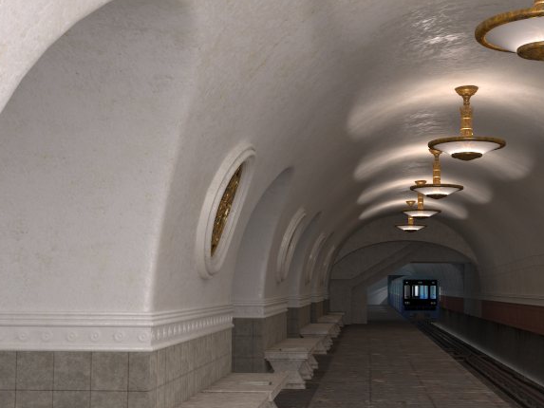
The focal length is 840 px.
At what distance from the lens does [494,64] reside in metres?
9.69

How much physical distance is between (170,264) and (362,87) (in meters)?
4.09

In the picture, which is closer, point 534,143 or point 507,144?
point 534,143

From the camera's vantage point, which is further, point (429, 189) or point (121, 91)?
point (429, 189)

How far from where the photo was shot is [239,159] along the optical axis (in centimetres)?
699

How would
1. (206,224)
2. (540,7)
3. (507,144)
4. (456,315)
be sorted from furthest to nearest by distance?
(456,315), (507,144), (206,224), (540,7)

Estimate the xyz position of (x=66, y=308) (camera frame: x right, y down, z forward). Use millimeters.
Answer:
(-1359, 700, 5713)

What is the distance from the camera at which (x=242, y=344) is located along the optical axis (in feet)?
37.9

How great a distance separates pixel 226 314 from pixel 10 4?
5927 millimetres

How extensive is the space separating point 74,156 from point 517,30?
10.3ft

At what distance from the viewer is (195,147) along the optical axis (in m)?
5.87

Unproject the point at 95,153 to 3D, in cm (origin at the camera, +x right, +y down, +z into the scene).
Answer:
(-113, -32, 554)

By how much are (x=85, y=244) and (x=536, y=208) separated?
13.0 meters

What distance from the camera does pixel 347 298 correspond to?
31441 millimetres

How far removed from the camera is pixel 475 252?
95.3ft

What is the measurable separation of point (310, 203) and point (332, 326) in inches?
254

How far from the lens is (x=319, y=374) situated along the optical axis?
13436 mm

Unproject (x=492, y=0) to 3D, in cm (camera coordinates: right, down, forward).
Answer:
(199, -184, 754)

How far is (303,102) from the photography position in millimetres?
8194

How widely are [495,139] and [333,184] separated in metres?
4.74

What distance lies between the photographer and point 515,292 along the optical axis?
2303 centimetres

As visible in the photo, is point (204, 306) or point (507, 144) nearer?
point (204, 306)

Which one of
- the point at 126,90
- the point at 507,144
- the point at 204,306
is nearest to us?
the point at 126,90
